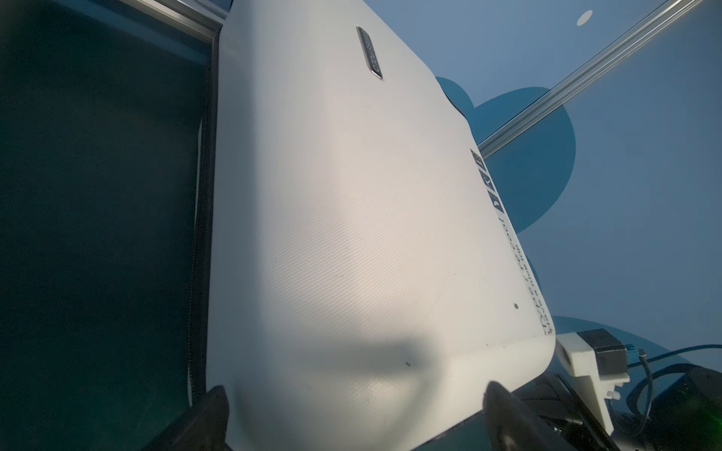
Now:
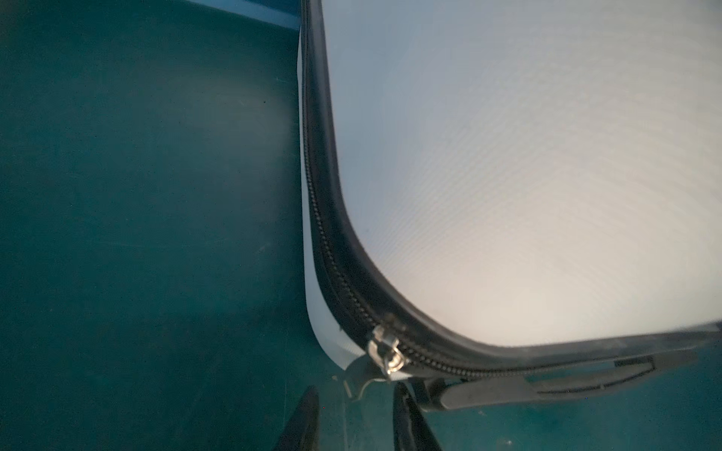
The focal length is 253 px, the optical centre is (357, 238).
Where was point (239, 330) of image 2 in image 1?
[119, 415]
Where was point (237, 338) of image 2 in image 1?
[118, 423]
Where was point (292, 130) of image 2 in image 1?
[187, 200]
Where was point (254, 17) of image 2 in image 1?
[151, 51]
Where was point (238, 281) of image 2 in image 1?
[120, 369]
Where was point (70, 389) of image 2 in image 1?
out of view
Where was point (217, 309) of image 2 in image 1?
[96, 400]
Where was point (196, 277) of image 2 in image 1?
[72, 372]
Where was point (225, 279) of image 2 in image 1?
[106, 369]
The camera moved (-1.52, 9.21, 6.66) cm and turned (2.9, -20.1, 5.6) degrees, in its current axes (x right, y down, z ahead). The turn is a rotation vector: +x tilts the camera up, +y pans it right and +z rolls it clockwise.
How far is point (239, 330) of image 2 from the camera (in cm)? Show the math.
Same point in image 1: (119, 415)
Lens distortion: small, but non-square pixels can throw off triangulation
Estimated depth ≈ 16.0 cm
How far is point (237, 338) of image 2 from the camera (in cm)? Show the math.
Same point in image 1: (118, 423)
Lens distortion: small, but non-square pixels can throw off triangulation
Estimated depth ≈ 15.8 cm
